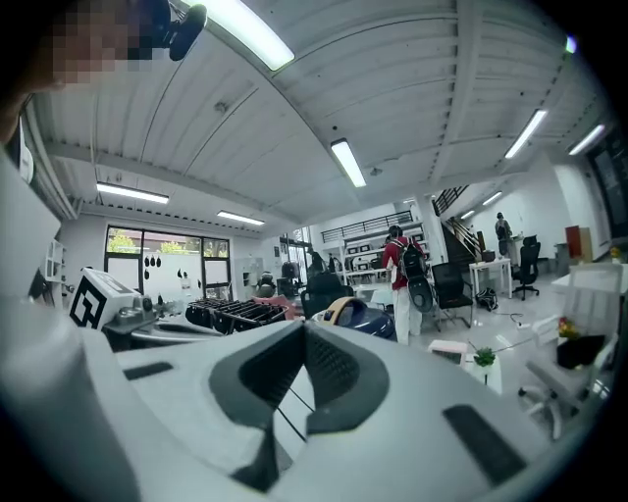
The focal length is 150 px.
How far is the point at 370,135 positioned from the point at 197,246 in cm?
486.2

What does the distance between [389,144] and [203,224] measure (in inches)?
187.04

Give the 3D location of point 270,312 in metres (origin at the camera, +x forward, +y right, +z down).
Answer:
(1.363, -0.339, 0.606)

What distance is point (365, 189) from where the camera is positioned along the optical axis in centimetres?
320.0

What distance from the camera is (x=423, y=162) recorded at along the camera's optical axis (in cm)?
217.7

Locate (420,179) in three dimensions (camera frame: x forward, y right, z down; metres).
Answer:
(2.792, 2.728, -1.667)

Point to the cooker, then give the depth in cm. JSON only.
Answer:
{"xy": [358, 317], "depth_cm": 43.4}

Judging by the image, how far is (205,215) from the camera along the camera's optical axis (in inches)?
132.77

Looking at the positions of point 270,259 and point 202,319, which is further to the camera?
point 270,259

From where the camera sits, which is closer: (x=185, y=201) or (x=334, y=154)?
(x=334, y=154)

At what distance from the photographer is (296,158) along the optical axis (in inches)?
80.51

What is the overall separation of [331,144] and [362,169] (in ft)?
4.141

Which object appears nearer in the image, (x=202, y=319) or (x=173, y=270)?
(x=202, y=319)

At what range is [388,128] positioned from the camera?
5.027ft

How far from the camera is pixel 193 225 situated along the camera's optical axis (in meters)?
3.538

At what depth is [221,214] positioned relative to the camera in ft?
9.053

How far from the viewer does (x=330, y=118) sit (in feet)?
4.596

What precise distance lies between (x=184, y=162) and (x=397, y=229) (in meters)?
3.203
